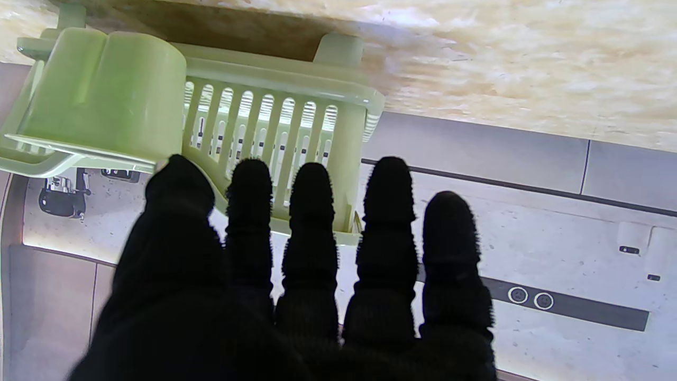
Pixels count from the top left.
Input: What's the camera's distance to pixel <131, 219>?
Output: 639 mm
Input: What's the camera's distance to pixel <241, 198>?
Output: 109 mm
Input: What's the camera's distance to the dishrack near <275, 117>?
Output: 270 mm
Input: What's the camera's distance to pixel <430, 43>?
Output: 254 mm
